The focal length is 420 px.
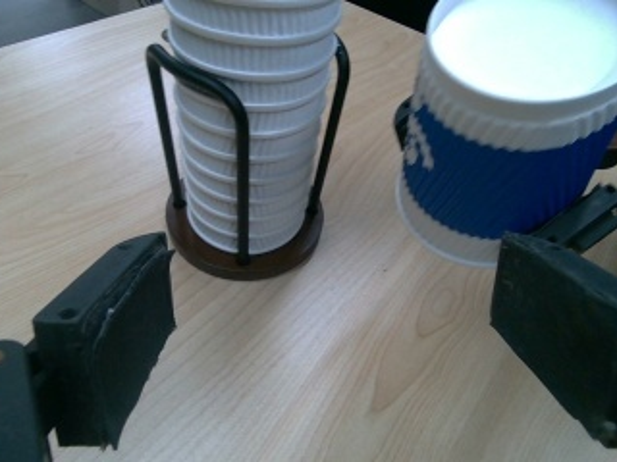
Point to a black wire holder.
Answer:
(241,145)

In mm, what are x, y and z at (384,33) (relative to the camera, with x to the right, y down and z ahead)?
(96, -252, 534)

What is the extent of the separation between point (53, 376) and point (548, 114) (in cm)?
12.7

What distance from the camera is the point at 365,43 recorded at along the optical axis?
50.7 centimetres

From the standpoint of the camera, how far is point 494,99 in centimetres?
11.5

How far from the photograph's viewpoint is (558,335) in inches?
3.10

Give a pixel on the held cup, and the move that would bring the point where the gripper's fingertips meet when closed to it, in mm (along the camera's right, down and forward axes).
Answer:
[515, 164], offset (57, -26, 14)

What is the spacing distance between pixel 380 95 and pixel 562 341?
387 mm

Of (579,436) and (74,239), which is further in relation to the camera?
(74,239)

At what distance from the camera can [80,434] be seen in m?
0.066

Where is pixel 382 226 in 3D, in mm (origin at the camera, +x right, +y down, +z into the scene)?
(53, -3, 308)

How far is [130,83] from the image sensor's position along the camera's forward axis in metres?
0.381

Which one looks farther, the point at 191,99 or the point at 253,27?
the point at 191,99

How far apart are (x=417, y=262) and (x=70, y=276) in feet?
0.728

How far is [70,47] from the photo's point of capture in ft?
1.343

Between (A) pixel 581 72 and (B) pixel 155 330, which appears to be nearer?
(B) pixel 155 330

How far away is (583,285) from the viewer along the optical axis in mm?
73

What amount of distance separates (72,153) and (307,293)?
0.692ft

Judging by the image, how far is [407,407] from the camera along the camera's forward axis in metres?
0.222
